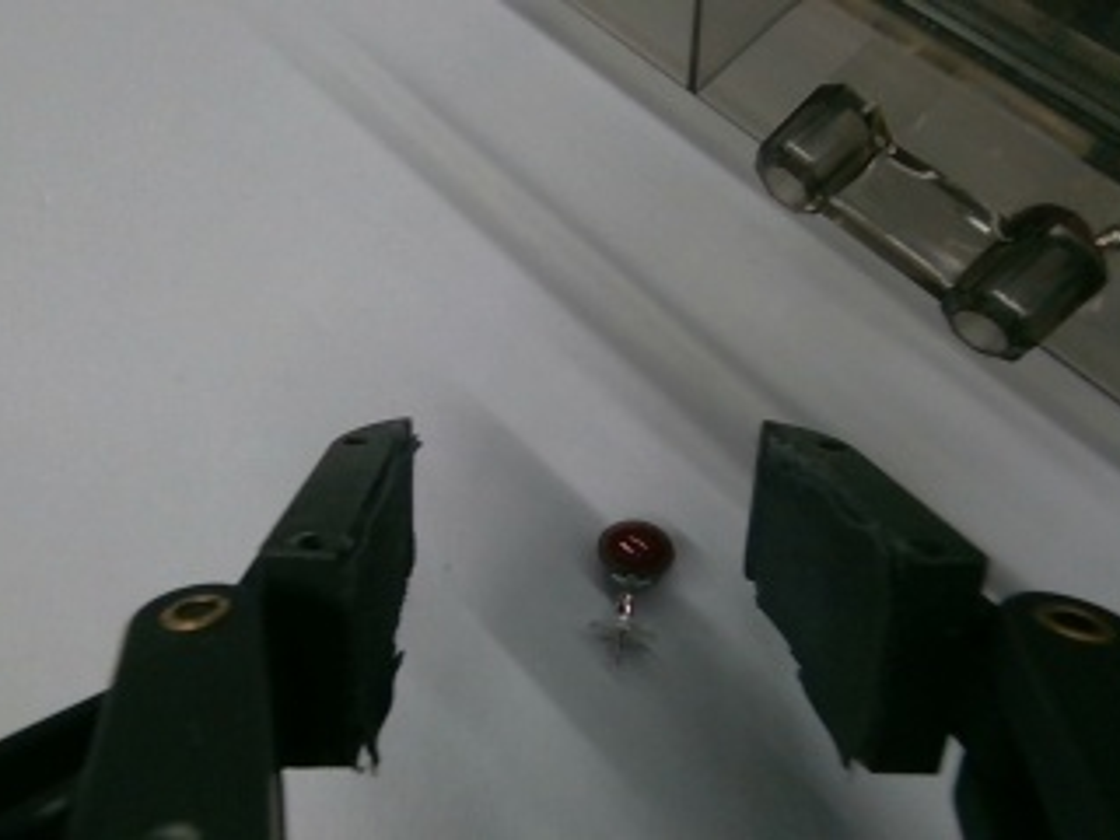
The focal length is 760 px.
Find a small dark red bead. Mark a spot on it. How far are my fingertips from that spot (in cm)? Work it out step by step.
Where the fingertips would meet: at (566, 464), depth ≈ 11.2 cm
Small dark red bead: at (638, 551), depth ≈ 11.1 cm
Forward = object depth - fingertip depth = 11.1 - 11.2 = -0.1 cm
Right of the fingertips ≈ 1.0 cm
Down from the fingertips ≈ 1.3 cm
Total distance = √(forward² + right² + down²) = √((-0.1)² + 1.0² + 1.3²) = 1.6 cm
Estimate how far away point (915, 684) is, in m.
0.067
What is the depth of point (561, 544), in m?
0.121
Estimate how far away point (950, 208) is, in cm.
7.7
